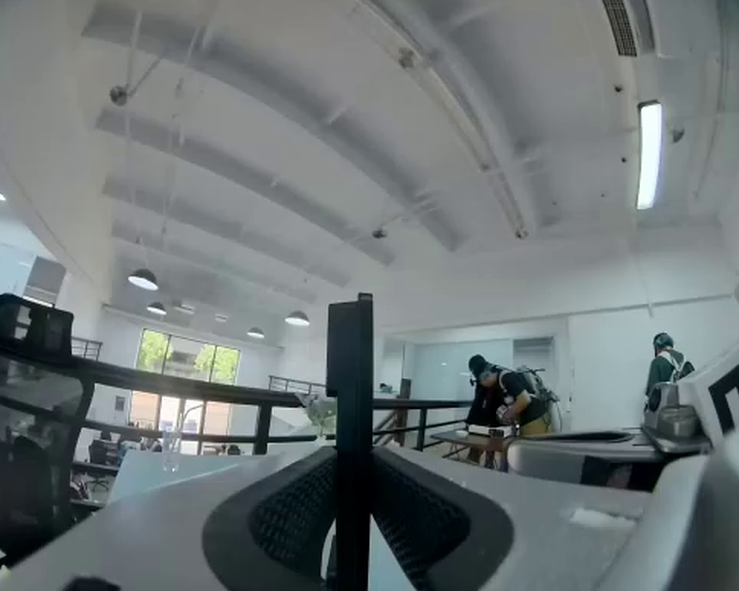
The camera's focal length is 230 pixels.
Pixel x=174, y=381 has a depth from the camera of 0.67m.
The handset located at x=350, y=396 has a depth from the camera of 0.10m.
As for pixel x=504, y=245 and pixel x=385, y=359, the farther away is pixel x=385, y=359.
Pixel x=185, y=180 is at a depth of 2.93m.
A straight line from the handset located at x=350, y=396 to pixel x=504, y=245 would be 4.09m long.
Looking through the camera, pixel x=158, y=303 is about 4.61m away.
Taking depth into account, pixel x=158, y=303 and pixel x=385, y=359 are 6.02m apart.
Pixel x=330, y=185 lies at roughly 3.22m from the camera.
